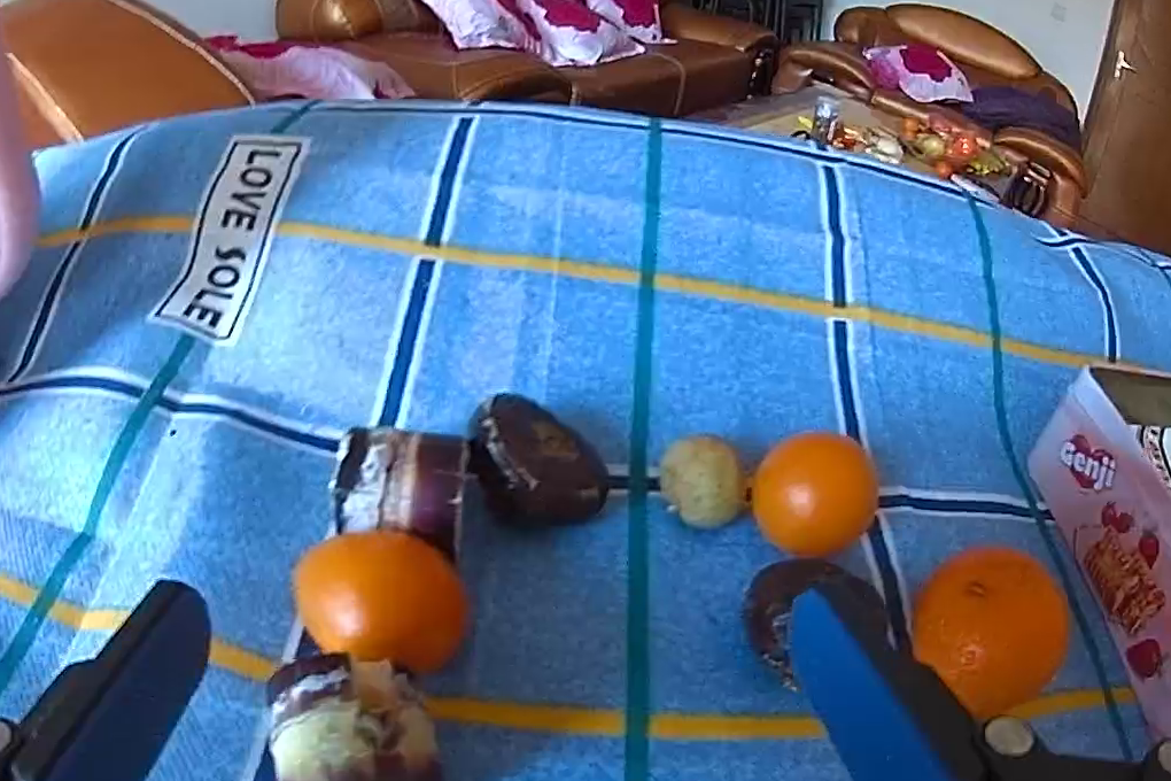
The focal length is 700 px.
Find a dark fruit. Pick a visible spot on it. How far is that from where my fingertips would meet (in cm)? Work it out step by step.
Where the fingertips would meet: pixel (494, 571), depth ≈ 13.1 cm
Dark fruit: pixel (534, 459), depth ≈ 17.8 cm
Forward = object depth - fingertip depth = 17.8 - 13.1 = 4.7 cm
Right of the fingertips ≈ 1.0 cm
Down from the fingertips ≈ -1.7 cm
Distance = sqrt(forward^2 + right^2 + down^2) = sqrt(4.7^2 + 1.0^2 + (-1.7)^2) = 5.1 cm
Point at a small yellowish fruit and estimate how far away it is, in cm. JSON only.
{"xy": [700, 482], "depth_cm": 18.2}
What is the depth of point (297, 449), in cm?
20.4
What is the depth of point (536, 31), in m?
2.084
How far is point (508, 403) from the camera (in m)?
0.188
